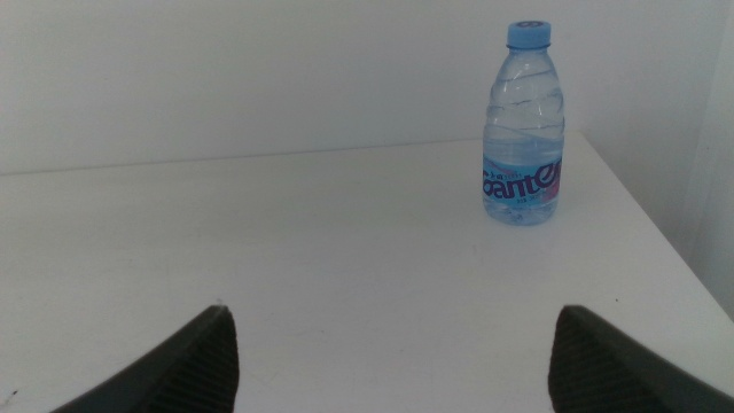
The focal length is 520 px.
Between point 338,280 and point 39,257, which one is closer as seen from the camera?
point 338,280

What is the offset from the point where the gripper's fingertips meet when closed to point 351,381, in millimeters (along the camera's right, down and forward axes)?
(-16, 78, 205)

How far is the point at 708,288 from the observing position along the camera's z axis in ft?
1.992

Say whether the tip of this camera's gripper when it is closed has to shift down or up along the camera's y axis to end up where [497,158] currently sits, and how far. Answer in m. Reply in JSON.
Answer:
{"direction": "up", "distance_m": 0.071}

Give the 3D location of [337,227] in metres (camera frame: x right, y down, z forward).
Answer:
(-0.027, 0.020, 0.483)

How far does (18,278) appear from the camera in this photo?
0.453 meters

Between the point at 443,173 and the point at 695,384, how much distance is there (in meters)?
0.482

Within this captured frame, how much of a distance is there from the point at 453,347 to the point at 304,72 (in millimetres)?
372

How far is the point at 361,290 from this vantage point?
0.401 metres

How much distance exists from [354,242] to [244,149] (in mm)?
258

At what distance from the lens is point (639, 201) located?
2.163ft

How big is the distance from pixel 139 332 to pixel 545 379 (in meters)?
0.282

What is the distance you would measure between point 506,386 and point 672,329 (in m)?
0.121

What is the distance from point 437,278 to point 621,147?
0.352 m

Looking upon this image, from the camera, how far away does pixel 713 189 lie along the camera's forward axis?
583 mm

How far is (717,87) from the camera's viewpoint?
564 millimetres

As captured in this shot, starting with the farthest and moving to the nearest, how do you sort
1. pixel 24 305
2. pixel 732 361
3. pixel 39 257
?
pixel 39 257, pixel 24 305, pixel 732 361

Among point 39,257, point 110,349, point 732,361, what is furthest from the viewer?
point 39,257

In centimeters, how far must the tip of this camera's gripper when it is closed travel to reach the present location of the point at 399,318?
25.7

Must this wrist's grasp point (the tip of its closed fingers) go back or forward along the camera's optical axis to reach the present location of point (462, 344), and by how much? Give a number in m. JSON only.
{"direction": "forward", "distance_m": 0.225}

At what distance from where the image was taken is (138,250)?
0.478m

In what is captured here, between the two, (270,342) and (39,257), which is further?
(39,257)

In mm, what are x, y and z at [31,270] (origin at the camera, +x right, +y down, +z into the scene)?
(-299, 57, 464)

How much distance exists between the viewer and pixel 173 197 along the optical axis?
0.564 m

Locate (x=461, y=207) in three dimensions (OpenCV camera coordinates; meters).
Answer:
(0.091, 0.001, 0.497)

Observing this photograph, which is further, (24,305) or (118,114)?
(118,114)

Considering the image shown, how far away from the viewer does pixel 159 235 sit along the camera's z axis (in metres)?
0.497
